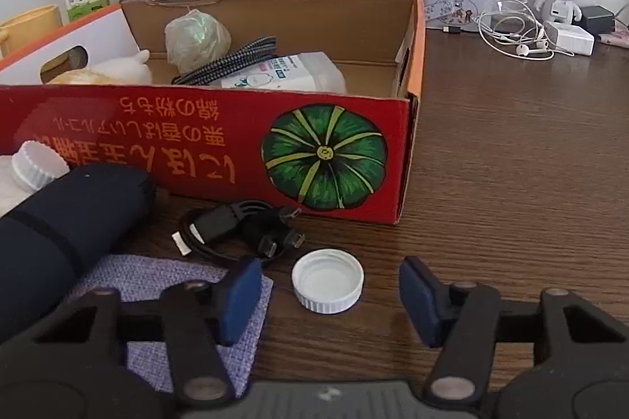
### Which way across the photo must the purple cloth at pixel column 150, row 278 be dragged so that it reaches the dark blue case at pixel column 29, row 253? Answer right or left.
Left

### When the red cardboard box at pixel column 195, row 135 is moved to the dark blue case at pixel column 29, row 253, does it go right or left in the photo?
Left

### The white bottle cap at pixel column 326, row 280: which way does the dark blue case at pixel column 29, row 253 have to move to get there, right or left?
Right

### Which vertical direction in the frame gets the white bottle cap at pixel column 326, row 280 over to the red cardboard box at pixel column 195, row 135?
Up

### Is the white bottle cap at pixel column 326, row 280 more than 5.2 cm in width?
No

